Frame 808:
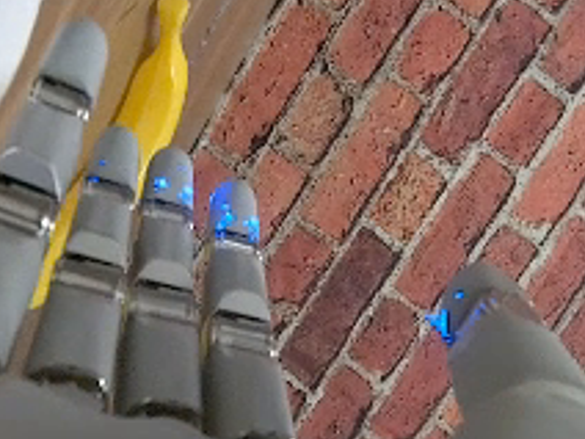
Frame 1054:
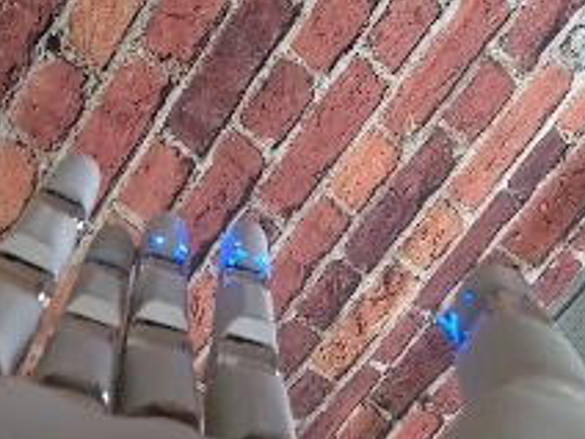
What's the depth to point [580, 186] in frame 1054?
~0.869 m

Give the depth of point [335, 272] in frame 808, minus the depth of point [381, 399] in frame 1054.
-0.166 m

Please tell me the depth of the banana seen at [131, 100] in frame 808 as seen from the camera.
~0.341 m

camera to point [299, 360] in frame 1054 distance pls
~0.842 m

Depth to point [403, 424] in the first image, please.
~0.758 m

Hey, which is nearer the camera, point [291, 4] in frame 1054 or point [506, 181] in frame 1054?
point [291, 4] in frame 1054

